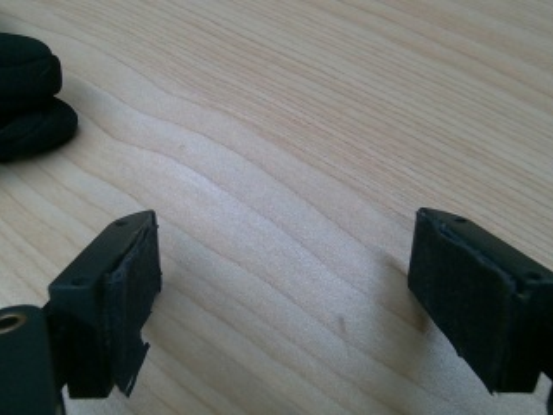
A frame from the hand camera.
How do pixel x=189, y=64 and pixel x=52, y=258 compare, which is closer to the camera? pixel x=52, y=258
I'd like to know the distance between pixel x=104, y=158 and pixel x=52, y=258. In cm, please. Digits only. 4
Which is nearest the camera out of pixel x=451, y=70 and pixel x=104, y=158? pixel x=104, y=158
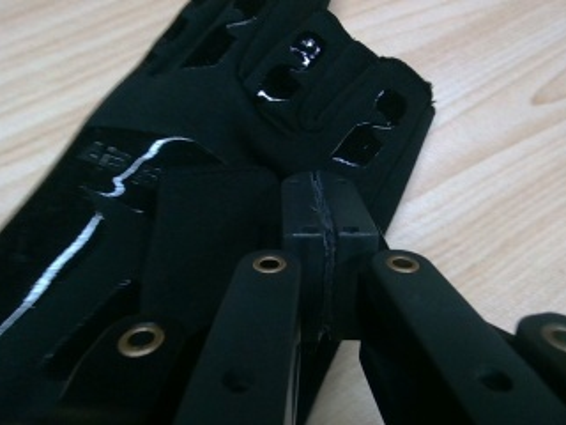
How do pixel x=381, y=206 and pixel x=340, y=312 compare, which is closer to the camera? pixel x=340, y=312
I'd like to know the distance between pixel x=517, y=369 and pixel x=64, y=105. In cm, please. Digits only. 15
Which is nearest the camera out of pixel x=517, y=369 and pixel x=61, y=78? pixel x=517, y=369
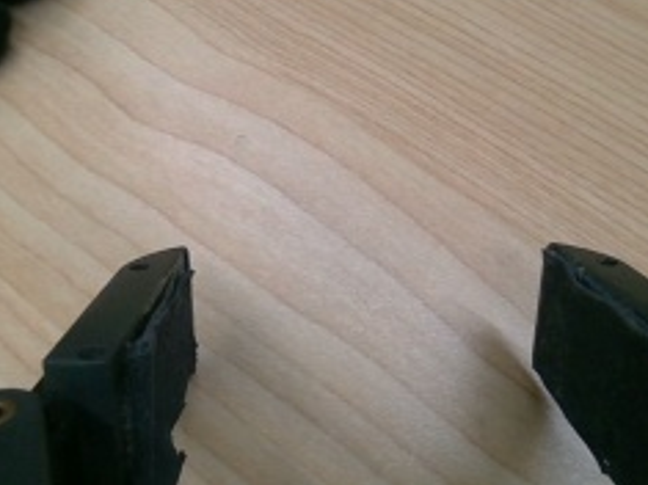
How do pixel x=133, y=92 and pixel x=641, y=337 compare, which is closer to the camera? pixel x=641, y=337
I'd like to know the distance between pixel x=186, y=26 and pixel x=86, y=252. In cm, please. Digits only. 6
Which is nearest the camera out of pixel x=483, y=312 and pixel x=478, y=45? pixel x=483, y=312
